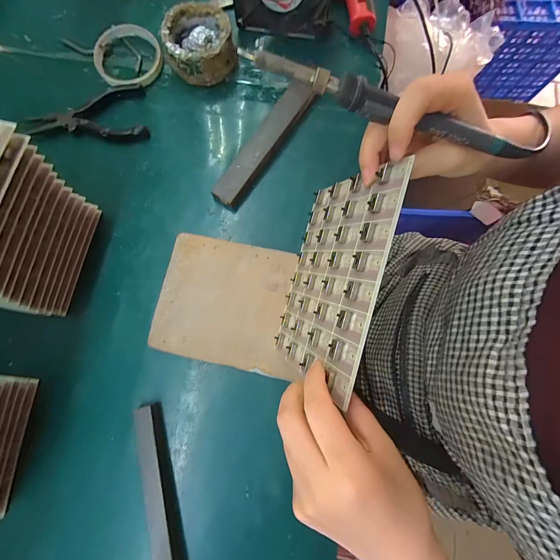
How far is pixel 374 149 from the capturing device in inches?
7.80

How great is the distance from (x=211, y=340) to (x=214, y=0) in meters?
0.456

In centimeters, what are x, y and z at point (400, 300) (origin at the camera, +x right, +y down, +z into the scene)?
(16.1, 2.7, 37.4)

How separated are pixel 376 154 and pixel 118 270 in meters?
0.291

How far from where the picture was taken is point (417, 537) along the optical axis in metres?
0.160

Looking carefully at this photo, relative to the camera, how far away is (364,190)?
21.4cm

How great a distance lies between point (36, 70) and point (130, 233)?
0.268 m

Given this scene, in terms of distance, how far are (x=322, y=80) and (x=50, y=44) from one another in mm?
430

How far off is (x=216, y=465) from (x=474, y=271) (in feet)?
0.961

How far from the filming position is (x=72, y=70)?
0.364m

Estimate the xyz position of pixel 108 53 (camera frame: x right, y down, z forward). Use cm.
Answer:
(-22.8, -30.1, 37.2)

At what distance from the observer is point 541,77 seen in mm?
907

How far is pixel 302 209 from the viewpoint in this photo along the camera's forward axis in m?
0.342

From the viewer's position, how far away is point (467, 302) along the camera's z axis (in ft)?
0.684

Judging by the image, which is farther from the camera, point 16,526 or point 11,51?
point 11,51

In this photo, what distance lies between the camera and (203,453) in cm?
28.1

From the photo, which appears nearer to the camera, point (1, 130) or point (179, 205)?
point (1, 130)

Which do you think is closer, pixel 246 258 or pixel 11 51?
pixel 246 258

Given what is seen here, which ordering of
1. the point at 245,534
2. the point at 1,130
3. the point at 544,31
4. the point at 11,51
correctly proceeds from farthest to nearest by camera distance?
the point at 544,31
the point at 11,51
the point at 245,534
the point at 1,130

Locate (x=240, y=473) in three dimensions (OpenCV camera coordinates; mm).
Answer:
(-39, 193, 279)

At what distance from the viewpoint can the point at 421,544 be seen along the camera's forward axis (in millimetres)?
160

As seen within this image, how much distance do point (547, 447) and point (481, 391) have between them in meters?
0.038

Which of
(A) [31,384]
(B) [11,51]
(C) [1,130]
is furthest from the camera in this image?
(B) [11,51]
